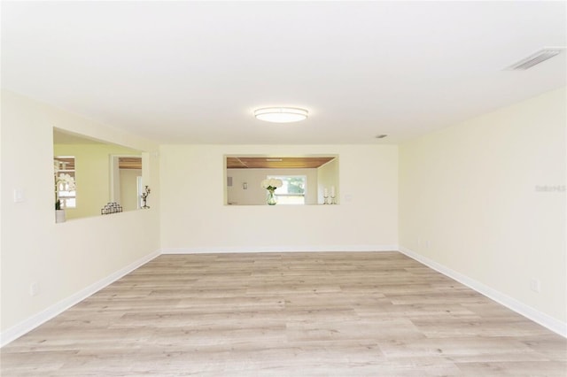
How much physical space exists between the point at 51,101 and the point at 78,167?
11.0 feet

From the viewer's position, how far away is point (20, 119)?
2.57 meters

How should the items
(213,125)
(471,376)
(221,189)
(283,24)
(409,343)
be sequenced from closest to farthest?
(283,24)
(471,376)
(409,343)
(213,125)
(221,189)

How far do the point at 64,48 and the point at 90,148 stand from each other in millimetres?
4577

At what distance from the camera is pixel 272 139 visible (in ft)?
16.2

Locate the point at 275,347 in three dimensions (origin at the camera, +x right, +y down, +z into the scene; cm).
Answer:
(-7, 129, 232)

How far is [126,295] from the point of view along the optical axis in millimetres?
3477

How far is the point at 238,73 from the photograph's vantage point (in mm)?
2086

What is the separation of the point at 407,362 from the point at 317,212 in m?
3.71

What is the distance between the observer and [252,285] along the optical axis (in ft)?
12.4

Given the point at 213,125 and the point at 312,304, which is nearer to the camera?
the point at 312,304

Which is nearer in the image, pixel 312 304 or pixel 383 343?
pixel 383 343

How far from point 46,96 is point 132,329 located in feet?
7.45

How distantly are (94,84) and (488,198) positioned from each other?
4.21 metres

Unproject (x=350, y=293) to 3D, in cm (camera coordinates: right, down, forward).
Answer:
(81, 127, 347)

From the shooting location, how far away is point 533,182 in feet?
9.17

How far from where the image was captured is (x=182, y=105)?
2.94 metres

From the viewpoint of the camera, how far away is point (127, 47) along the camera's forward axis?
5.59ft

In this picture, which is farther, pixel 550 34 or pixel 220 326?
pixel 220 326

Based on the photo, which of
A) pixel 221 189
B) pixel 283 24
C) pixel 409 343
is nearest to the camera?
pixel 283 24

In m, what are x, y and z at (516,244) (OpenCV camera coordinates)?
(2.44, 0.59, 2.98)

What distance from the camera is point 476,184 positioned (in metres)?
3.59

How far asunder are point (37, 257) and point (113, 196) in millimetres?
3120
